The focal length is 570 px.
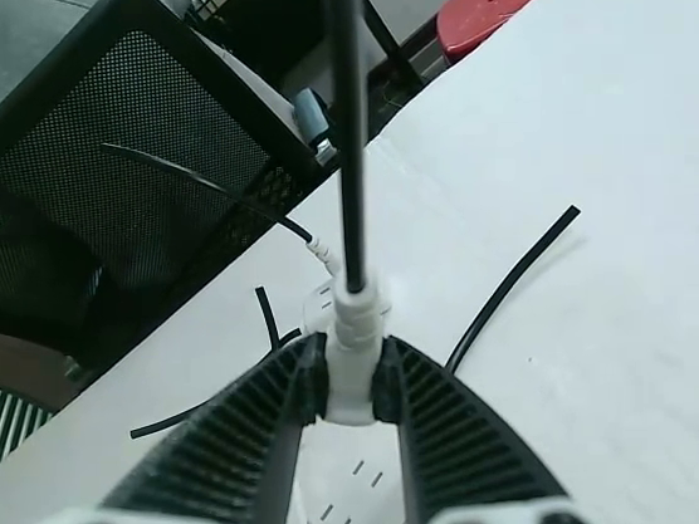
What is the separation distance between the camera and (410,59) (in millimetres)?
2077

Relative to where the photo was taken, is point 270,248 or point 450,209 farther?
point 270,248

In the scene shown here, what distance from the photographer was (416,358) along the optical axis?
0.13 meters

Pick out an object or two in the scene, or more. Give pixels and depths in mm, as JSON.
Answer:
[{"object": "two-prong plug", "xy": [358, 305], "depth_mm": 119}]

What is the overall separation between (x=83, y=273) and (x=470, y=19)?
96.8cm

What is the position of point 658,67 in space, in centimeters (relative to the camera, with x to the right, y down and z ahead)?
(17.3, -10.9, 31.4)

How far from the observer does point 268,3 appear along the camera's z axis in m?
1.58

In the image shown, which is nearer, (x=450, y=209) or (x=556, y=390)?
(x=556, y=390)

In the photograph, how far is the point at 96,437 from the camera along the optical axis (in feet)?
1.44

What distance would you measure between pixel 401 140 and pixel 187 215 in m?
0.40

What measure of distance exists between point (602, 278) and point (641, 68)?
145 millimetres

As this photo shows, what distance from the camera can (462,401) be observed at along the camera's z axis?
108mm

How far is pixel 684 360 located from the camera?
212mm

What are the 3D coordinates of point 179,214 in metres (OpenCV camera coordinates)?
(-0.216, -0.061, 0.735)

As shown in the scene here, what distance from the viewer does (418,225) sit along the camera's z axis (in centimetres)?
35.7

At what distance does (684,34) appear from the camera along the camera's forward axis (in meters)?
0.32
